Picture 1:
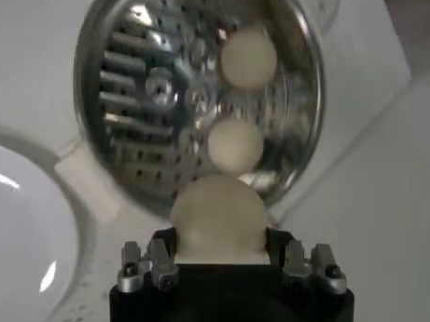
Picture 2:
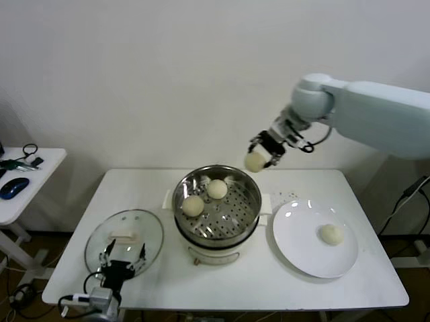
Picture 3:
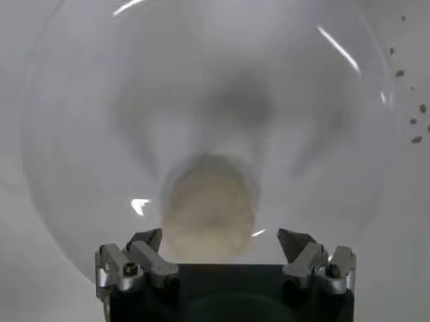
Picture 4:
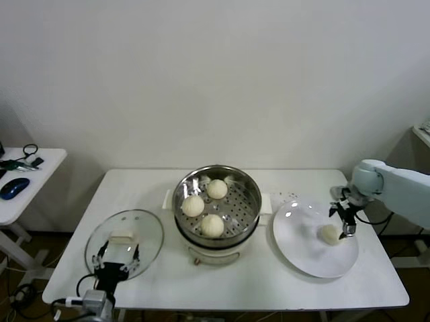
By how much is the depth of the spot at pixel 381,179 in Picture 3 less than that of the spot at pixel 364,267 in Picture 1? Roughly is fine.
35 cm
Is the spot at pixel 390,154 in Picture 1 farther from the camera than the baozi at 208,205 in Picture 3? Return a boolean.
true
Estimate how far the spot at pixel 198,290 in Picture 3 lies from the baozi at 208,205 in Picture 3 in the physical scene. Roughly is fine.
~14 cm
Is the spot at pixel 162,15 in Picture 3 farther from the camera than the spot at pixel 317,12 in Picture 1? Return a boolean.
false
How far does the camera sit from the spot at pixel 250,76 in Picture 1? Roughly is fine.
~41 cm
